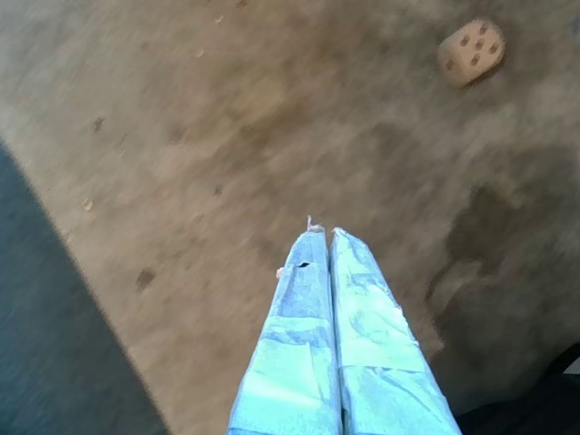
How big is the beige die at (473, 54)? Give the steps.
Physical size ~ 5.2 cm
Endpoints: (457, 30), (486, 72)
Size in pixels = sqrt((486 - 457)**2 + (72 - 30)**2) = 51 px
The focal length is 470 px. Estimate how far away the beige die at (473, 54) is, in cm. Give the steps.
Depth = focal length * physical size / size in pixels = 470 * 5.2 / 51 = 47.9 cm
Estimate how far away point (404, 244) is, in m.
0.565
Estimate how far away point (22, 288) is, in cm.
59.1
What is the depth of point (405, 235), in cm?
56.3
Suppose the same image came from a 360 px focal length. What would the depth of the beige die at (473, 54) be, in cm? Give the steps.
Depth = focal length * physical size / size in pixels = 360 * 5.2 / 51 = 36.7 cm
